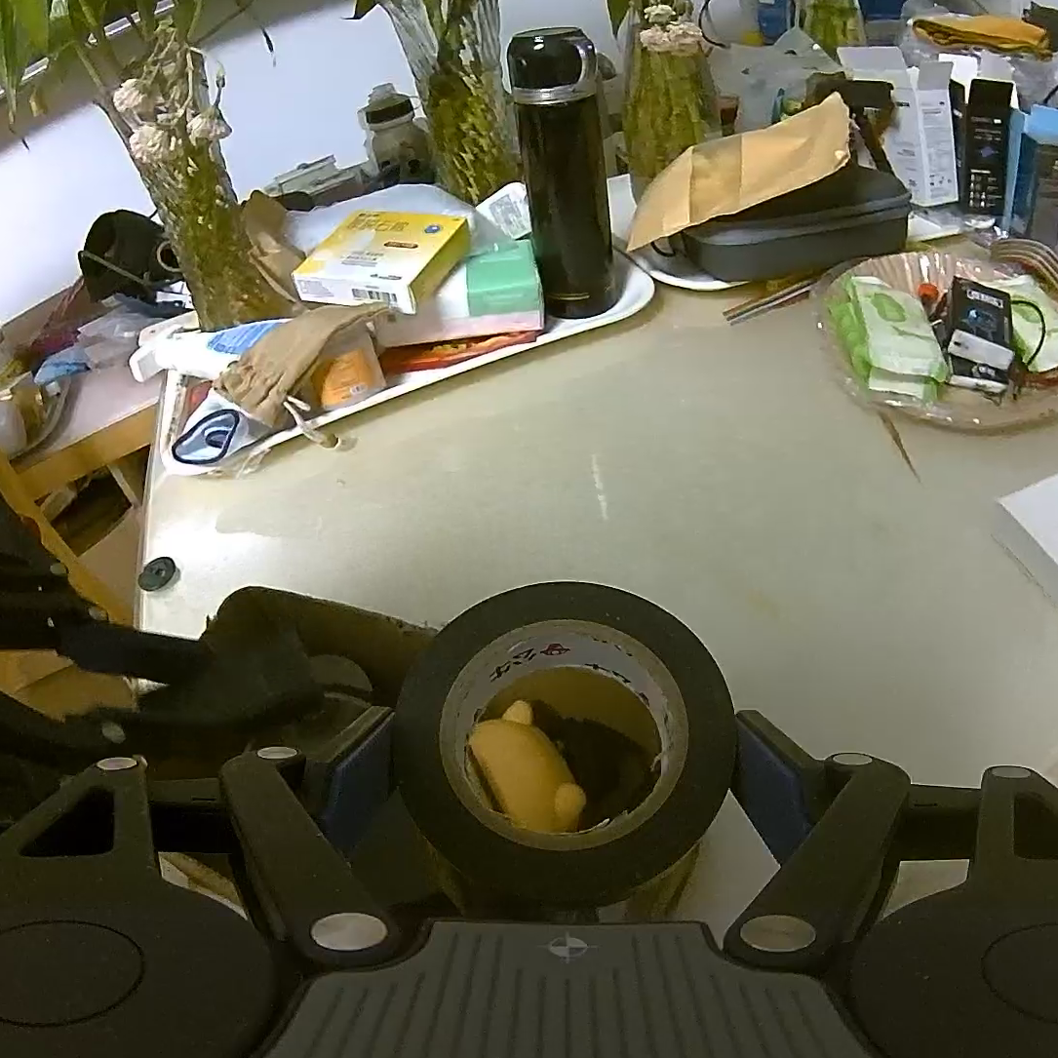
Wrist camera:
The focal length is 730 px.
With y growing downward, would a filter keeping objects whose y is greater than the y of the black flask keep the black tape roll? Answer: yes
Reading the photo row by row from the bottom, which of the black tape roll or the black flask would you reach first? Answer: the black tape roll
A robot ignoring depth compares the image sizes of the black tape roll and the black flask. Would it underestimate or overestimate the true size of the black flask relative to the black tape roll? Answer: underestimate
If the black tape roll and the black flask were slid sideways until both sat on one line of sight from the camera, which would be hidden behind the other, the black tape roll or the black flask? Answer: the black flask
